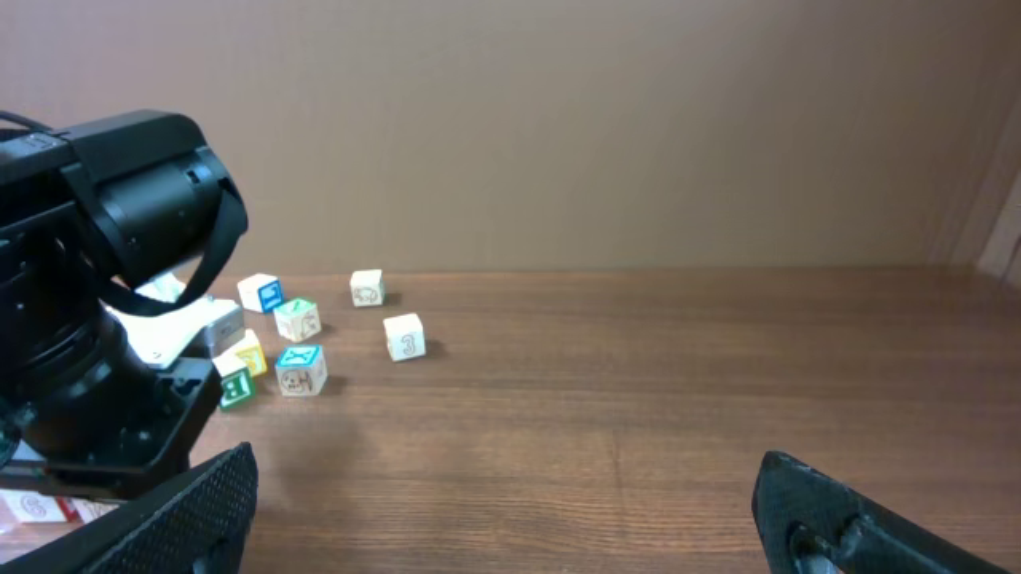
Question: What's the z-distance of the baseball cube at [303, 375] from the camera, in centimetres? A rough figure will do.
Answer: Somewhere near 41 centimetres.

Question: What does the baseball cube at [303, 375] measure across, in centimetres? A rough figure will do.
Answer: Approximately 4 centimetres.

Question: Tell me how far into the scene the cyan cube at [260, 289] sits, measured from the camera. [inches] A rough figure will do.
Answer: 21 inches, roughly.

